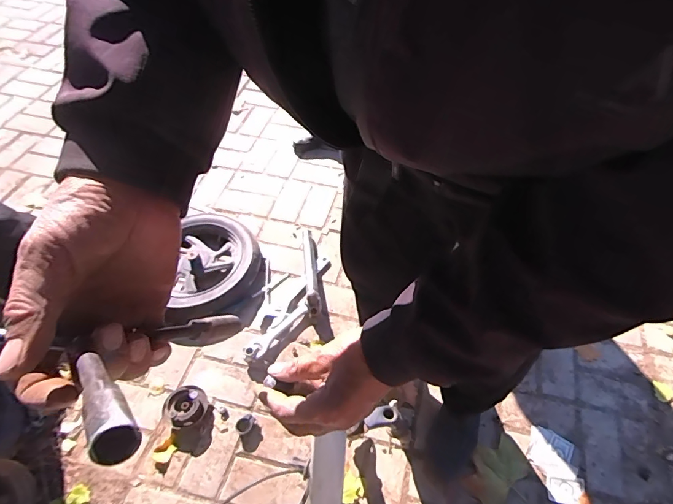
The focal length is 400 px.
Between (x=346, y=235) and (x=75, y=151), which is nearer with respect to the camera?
(x=75, y=151)

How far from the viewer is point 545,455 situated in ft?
3.063

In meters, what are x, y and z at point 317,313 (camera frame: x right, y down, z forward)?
(-0.048, 0.172, 1.133)

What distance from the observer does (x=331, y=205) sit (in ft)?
4.819

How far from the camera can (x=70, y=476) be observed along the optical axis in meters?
0.985

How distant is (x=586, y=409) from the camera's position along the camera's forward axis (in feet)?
3.215

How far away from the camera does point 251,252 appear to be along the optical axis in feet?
4.163

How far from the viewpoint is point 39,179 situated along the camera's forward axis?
1.616 m

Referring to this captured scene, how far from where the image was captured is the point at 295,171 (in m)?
1.590

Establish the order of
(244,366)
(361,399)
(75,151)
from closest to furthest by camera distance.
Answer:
(75,151) < (361,399) < (244,366)

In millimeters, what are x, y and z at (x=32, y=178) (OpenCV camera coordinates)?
(-1098, -270, 1608)

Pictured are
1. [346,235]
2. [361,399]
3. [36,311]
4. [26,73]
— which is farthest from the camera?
[26,73]

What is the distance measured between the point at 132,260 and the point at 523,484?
101.6 cm

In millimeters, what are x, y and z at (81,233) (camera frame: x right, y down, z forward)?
(-134, -10, 231)

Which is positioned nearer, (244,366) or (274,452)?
(274,452)

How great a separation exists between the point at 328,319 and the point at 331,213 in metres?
0.423

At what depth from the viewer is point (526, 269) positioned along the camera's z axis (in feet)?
0.788

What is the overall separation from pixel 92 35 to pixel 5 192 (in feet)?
5.385

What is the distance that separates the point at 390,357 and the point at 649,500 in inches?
40.63

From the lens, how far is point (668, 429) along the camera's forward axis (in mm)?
955

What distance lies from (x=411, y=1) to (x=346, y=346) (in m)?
0.276

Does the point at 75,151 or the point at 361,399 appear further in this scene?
the point at 361,399

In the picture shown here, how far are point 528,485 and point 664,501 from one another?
32.8cm
